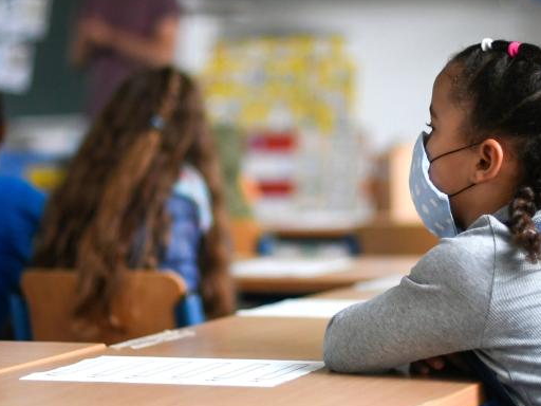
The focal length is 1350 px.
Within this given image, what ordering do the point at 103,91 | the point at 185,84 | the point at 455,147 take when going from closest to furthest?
the point at 455,147 → the point at 185,84 → the point at 103,91

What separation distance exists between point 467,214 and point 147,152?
1228 millimetres

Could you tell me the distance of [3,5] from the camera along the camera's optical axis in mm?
6975

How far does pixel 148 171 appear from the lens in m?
2.73

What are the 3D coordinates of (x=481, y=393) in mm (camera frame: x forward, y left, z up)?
(1445, -227, -205)

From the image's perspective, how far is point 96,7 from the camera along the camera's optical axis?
6.10 m

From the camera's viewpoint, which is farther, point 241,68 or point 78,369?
point 241,68

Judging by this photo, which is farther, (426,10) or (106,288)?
(426,10)

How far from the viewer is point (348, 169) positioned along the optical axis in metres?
6.25

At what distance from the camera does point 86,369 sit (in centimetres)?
161

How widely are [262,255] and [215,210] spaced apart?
1.53 meters

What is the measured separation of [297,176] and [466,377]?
488cm

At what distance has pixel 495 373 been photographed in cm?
143

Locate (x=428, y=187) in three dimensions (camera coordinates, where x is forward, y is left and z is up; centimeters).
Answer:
(166, -20, 2)

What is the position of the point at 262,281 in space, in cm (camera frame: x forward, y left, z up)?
(310, 2, -18)

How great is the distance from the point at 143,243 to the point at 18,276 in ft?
1.05

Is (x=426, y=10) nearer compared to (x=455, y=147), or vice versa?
(x=455, y=147)

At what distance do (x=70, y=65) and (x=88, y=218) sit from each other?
4.28 meters

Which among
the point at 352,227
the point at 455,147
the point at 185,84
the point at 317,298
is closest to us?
the point at 455,147

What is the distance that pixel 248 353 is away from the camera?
1721mm

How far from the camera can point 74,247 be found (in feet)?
8.69

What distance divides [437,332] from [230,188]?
148 inches

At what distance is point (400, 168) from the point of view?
18.1 feet
